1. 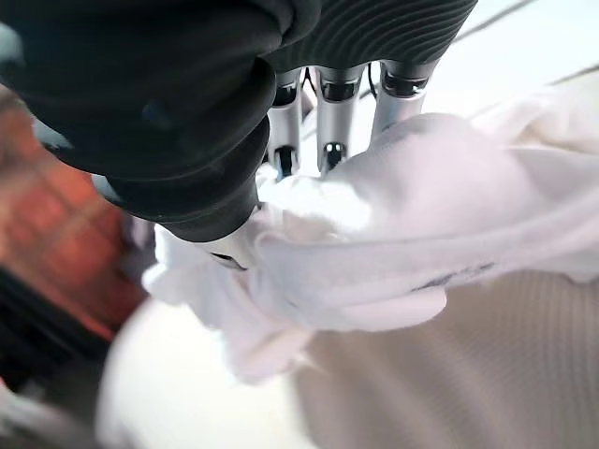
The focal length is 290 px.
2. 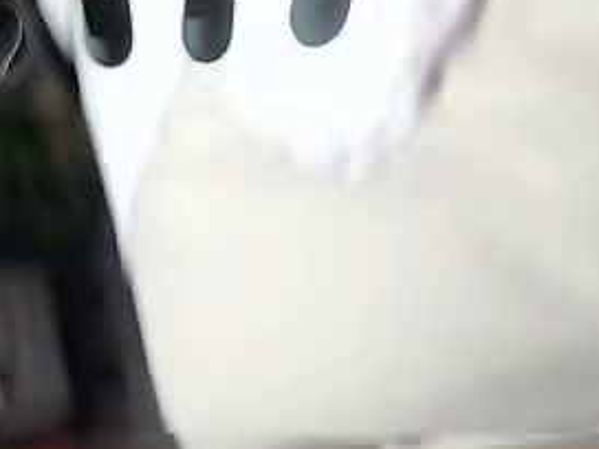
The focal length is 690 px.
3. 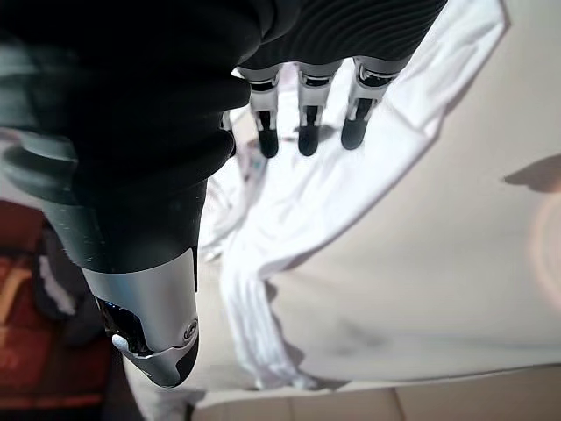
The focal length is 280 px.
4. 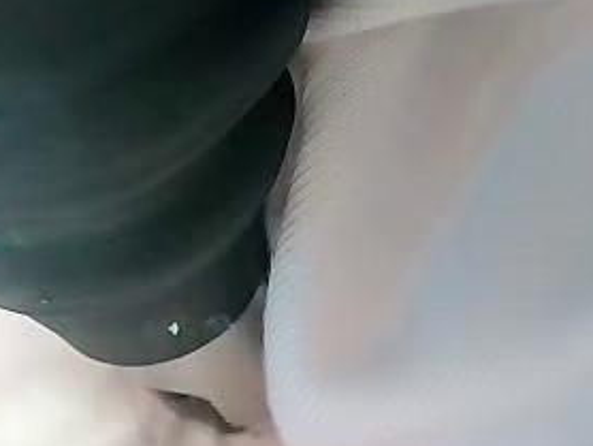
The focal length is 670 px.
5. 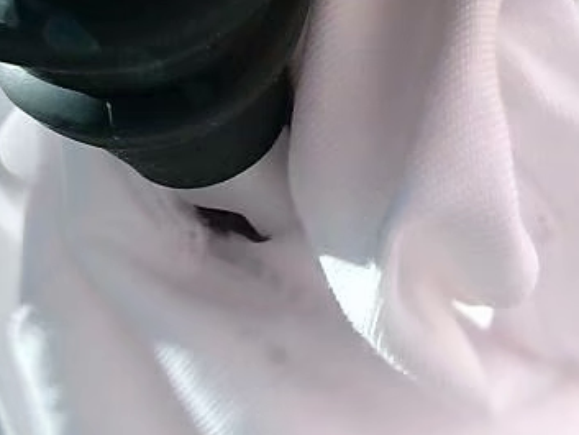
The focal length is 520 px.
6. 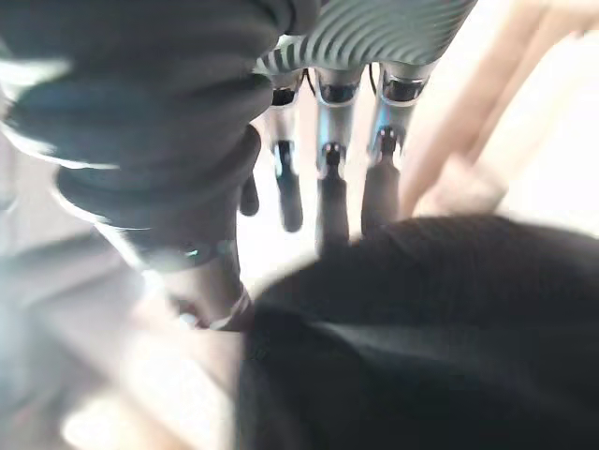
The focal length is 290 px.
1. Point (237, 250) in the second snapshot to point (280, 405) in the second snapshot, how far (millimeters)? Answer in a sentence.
The real-world distance between point (237, 250) in the second snapshot and point (280, 405) in the second snapshot is approximately 166 mm.
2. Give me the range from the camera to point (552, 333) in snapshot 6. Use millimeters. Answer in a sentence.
From where the picture was taken, point (552, 333) in snapshot 6 is about 89 mm away.
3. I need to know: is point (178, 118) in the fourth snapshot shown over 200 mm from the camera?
No.
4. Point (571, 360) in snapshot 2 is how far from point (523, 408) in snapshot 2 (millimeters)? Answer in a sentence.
Point (571, 360) in snapshot 2 lies at a distance from point (523, 408) in snapshot 2 of about 94 mm.
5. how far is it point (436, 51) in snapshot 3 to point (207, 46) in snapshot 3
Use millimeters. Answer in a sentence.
Point (207, 46) in snapshot 3 lies at a distance from point (436, 51) in snapshot 3 of about 329 mm.
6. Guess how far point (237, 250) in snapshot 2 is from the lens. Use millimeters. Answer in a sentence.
Point (237, 250) in snapshot 2 has a depth from the camera of 703 mm.
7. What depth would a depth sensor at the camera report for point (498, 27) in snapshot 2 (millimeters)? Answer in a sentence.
The estimated depth of point (498, 27) in snapshot 2 from the camera is 452 mm.
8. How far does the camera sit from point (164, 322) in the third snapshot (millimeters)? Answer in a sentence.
Along the camera's viewing axis, point (164, 322) in the third snapshot is 83 mm out.
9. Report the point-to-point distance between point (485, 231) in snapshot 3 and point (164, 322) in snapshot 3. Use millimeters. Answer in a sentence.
The estimated distance from point (164, 322) in snapshot 3 to point (485, 231) in snapshot 3 is 273 mm.
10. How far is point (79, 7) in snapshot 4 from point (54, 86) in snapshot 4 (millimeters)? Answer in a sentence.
The 3D distance between point (79, 7) in snapshot 4 and point (54, 86) in snapshot 4 comes to 9 mm.
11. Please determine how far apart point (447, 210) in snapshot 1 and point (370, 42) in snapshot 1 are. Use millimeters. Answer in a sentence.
The real-world distance between point (447, 210) in snapshot 1 and point (370, 42) in snapshot 1 is approximately 57 mm.
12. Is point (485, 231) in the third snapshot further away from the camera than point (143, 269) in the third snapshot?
Yes.
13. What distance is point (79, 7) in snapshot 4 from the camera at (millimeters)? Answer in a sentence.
Seen from the camera, point (79, 7) in snapshot 4 lies at a depth of 73 mm.
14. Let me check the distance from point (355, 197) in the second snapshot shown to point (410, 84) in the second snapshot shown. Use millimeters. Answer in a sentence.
A straight line from point (355, 197) in the second snapshot shown to point (410, 84) in the second snapshot shown would be 102 mm long.
